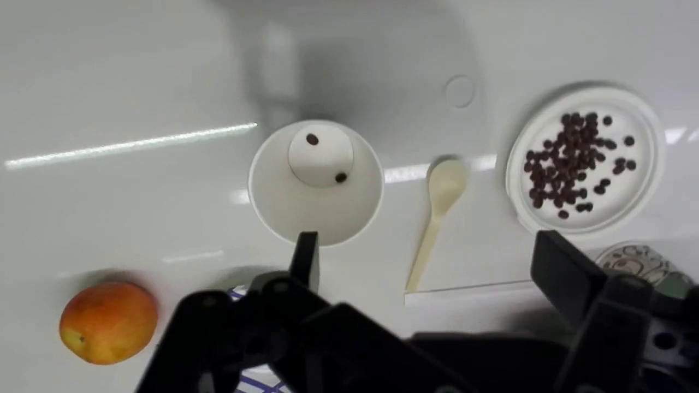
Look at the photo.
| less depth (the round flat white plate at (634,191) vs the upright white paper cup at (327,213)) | the upright white paper cup |
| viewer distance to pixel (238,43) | 13 inches |
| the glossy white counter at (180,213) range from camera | 15 inches |
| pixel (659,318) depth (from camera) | 4 inches |
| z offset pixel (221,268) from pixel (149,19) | 3 inches |
